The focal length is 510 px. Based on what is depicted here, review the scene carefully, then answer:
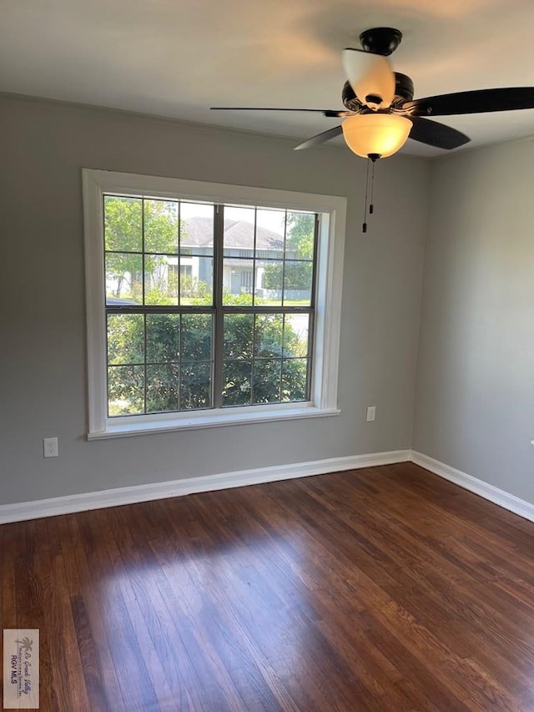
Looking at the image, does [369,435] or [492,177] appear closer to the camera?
[492,177]

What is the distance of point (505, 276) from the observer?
3.40 m

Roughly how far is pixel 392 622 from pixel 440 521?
1107 millimetres

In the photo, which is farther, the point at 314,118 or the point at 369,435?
the point at 369,435

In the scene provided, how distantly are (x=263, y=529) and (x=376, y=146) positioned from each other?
7.14ft

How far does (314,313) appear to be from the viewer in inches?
151

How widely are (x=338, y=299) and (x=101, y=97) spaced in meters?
2.00

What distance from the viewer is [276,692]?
1833 mm

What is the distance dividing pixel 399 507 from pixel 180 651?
1818 mm

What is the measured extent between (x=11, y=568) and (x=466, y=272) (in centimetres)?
340

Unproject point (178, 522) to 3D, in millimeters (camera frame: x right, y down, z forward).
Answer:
(-537, 1003, 3068)

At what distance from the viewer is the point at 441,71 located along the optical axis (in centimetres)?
229

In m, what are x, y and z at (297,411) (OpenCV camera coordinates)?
(0.23, 0.41, 3.81)

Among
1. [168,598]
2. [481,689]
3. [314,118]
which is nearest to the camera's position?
[481,689]

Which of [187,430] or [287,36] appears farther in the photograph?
[187,430]

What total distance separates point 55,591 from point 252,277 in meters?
2.24

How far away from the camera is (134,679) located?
6.15 ft

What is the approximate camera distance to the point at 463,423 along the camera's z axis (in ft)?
12.3

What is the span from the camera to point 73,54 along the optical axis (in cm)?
218

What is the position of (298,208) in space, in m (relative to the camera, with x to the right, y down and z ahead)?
(0.22, -1.03, 3.55)

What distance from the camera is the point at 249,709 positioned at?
175 centimetres

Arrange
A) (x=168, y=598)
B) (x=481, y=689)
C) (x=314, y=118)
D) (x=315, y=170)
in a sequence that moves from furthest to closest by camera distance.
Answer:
(x=315, y=170) > (x=314, y=118) > (x=168, y=598) > (x=481, y=689)

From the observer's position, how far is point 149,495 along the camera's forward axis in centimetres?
336
